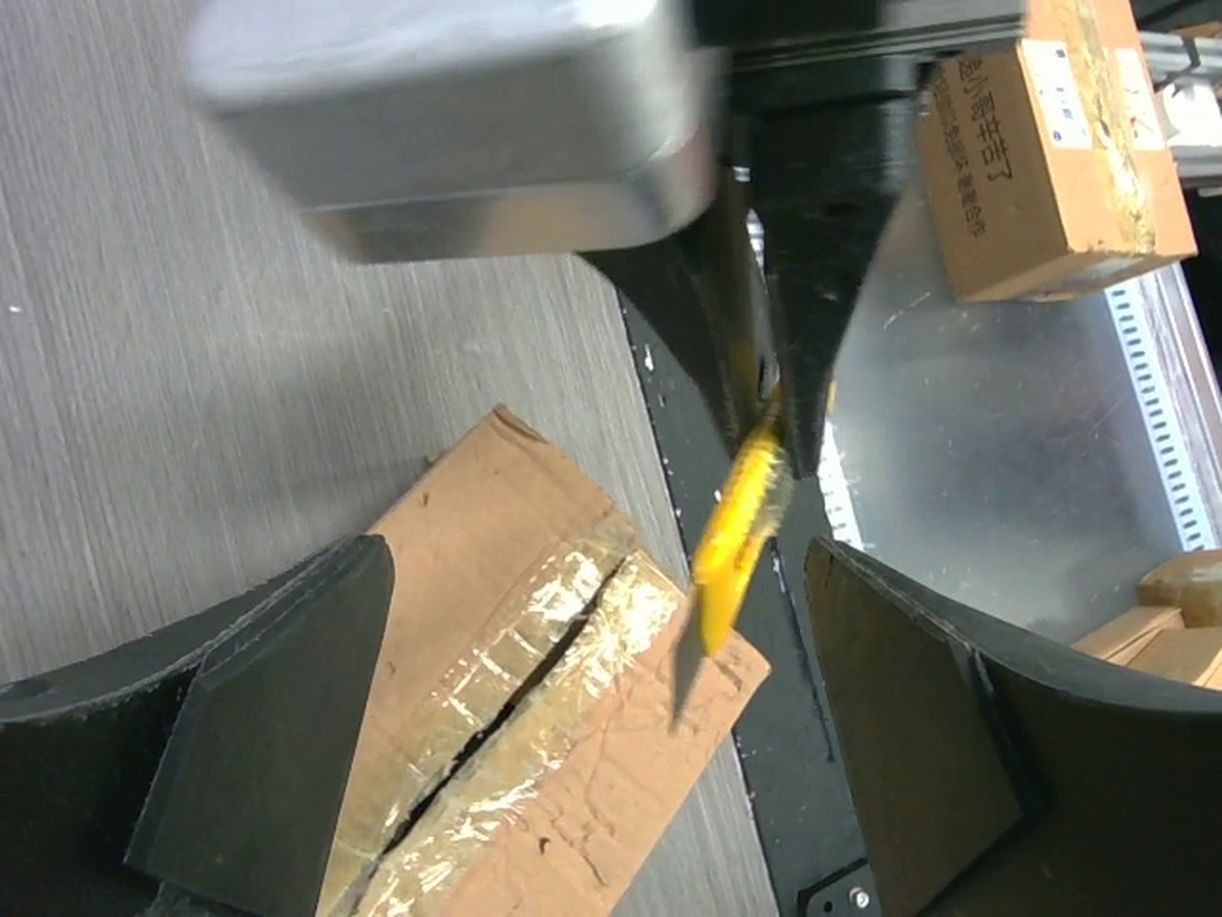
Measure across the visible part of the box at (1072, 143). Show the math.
Real size ≈ 16.6 cm
Endpoints: (926, 183), (1158, 120)
Size in pixels = √((1158 − 926)² + (183 − 120)²) = 240 px
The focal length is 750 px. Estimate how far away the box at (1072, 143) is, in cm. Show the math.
Depth = focal length × real size ÷ size in pixels = 750 × 16.6 ÷ 240 = 51.9 cm
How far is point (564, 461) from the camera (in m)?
0.299
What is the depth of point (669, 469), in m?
0.443
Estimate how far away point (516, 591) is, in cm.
28.5
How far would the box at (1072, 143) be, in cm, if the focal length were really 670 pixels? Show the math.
Depth = focal length × real size ÷ size in pixels = 670 × 16.6 ÷ 240 = 46.3 cm
